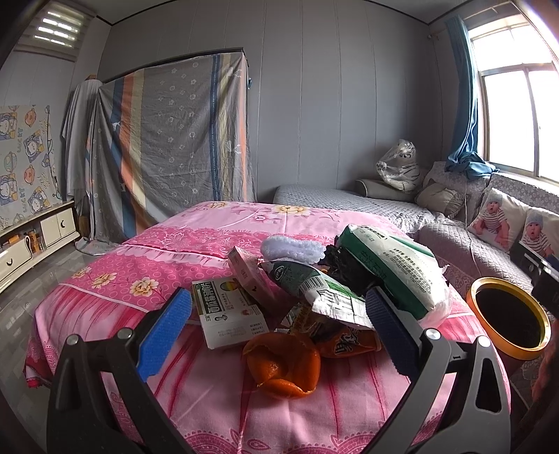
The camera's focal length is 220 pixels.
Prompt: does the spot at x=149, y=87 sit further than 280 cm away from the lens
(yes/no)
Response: no

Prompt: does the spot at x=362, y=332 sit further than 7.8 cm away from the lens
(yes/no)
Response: yes

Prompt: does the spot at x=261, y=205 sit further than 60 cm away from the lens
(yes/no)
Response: yes

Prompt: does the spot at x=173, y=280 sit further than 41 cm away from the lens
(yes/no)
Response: no

